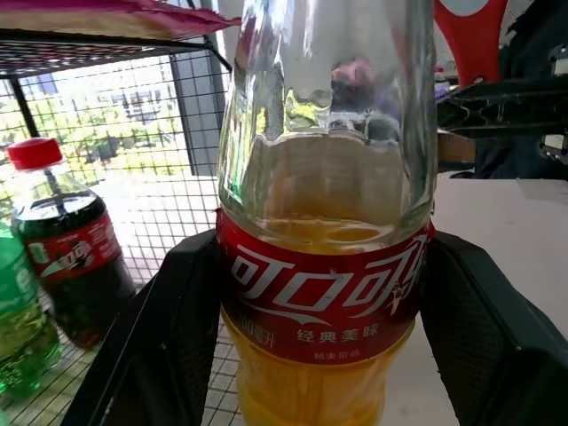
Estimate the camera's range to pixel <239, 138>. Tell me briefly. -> The depth is 7.3 centimeters.
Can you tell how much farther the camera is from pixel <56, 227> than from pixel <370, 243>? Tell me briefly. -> Pixel <56, 227> is farther by 15.9 centimeters.
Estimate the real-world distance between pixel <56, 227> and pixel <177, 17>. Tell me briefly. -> roughly 15.8 centimeters
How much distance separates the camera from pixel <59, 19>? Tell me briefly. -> Roughly 10.5 centimeters.
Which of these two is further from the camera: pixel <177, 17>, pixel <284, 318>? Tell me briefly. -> Pixel <177, 17> is further.
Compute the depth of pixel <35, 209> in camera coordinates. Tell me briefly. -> 22.1 centimeters from the camera.
